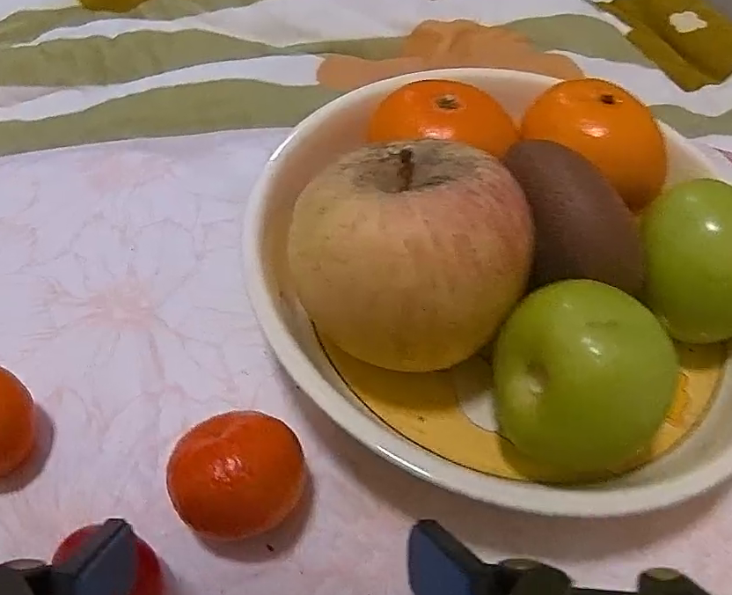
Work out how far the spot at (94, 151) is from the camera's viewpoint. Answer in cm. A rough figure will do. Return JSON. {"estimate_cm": 30}
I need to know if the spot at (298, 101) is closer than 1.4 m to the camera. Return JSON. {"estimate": true}
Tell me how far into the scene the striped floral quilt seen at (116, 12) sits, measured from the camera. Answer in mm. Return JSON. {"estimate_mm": 746}
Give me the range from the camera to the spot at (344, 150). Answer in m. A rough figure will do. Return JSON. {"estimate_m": 0.26}
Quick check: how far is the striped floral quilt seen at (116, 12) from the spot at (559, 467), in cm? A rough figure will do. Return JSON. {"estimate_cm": 79}
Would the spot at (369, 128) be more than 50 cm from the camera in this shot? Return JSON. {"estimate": false}
